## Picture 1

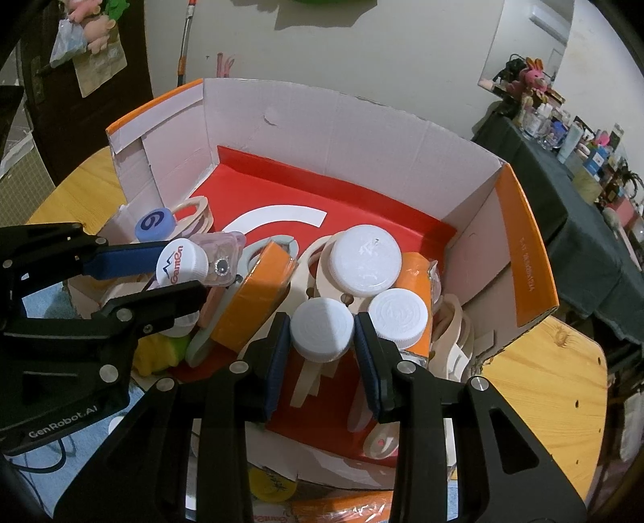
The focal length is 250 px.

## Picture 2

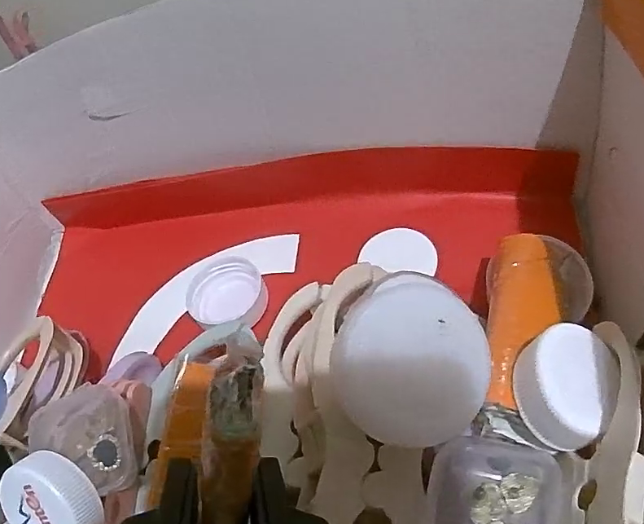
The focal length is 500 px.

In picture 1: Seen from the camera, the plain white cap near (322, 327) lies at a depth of 4.4 inches.
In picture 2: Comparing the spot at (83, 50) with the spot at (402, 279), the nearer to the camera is the spot at (402, 279).
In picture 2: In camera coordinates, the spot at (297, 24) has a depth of 6.3 inches.
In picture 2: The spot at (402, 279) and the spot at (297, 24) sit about 3.9 inches from each other.
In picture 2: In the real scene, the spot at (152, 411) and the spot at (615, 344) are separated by 5.5 inches, point to point.
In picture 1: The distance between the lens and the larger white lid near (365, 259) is 5.1 inches.
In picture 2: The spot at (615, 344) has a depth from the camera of 4.5 inches.
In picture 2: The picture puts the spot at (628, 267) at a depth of 5.5 inches.
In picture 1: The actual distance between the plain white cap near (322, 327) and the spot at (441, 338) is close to 2.7 inches.
